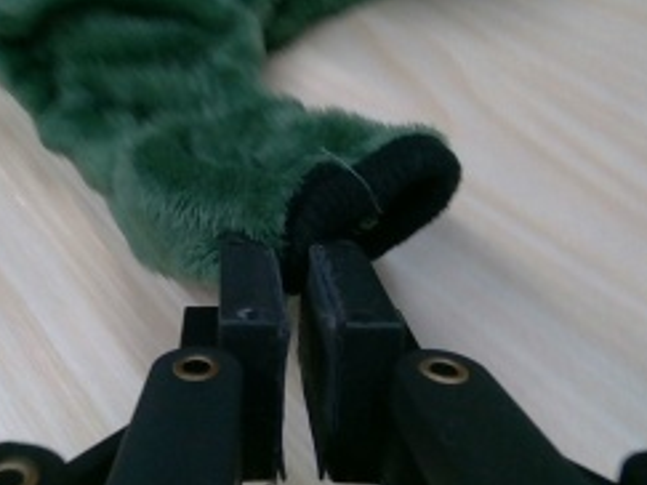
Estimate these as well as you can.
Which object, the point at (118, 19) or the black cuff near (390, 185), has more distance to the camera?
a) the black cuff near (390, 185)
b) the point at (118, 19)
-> b) the point at (118, 19)
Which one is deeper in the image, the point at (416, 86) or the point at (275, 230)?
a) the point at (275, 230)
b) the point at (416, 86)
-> b) the point at (416, 86)
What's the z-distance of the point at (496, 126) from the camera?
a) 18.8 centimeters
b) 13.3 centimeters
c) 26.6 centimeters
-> a) 18.8 centimeters
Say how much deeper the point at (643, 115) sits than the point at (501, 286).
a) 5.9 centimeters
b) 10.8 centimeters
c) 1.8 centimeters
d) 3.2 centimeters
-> d) 3.2 centimeters
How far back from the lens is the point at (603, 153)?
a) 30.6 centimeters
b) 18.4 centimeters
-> b) 18.4 centimeters
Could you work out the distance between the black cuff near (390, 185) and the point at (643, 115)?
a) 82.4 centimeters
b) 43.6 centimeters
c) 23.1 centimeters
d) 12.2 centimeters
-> d) 12.2 centimeters
